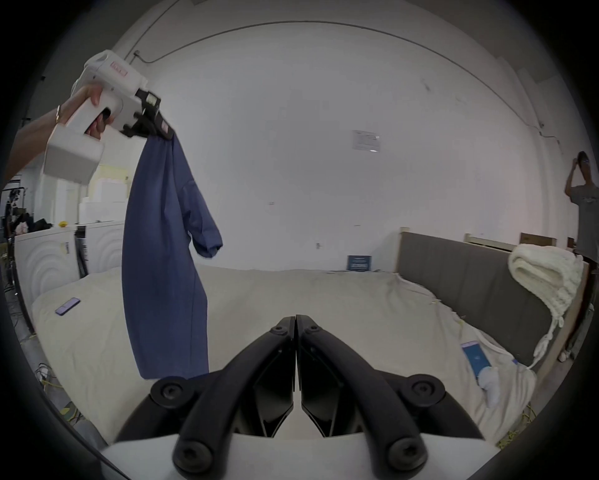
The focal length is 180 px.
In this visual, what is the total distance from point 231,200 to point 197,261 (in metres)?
0.559

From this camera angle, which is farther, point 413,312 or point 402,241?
point 402,241

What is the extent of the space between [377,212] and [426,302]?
737mm

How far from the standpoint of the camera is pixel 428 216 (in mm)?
1166

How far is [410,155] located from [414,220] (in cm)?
51.2

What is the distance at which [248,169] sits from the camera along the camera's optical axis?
1.181 meters

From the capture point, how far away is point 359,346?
448 millimetres

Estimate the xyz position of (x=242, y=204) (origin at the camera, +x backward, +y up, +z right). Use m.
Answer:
(-1.213, 0.255, -0.408)

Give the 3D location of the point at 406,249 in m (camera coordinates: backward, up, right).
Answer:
(-1.014, -0.056, 0.692)

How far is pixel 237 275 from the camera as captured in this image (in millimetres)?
1043

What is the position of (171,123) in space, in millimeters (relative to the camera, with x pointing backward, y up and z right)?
(-1131, 1091, -1206)

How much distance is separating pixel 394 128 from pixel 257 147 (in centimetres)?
107.8

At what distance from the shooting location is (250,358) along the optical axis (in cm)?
6.1

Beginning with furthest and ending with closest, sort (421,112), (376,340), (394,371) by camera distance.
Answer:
(421,112) → (376,340) → (394,371)

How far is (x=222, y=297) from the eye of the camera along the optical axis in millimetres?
727

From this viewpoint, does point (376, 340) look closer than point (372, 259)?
Yes

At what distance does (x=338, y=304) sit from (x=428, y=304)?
41.1 centimetres

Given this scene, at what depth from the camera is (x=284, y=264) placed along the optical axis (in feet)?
4.114

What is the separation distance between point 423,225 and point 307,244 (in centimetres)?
93.1

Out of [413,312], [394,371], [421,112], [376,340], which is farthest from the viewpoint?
[421,112]

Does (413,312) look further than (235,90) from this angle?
No

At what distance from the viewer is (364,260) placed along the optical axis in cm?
123.5

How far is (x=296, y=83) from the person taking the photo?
1067 mm
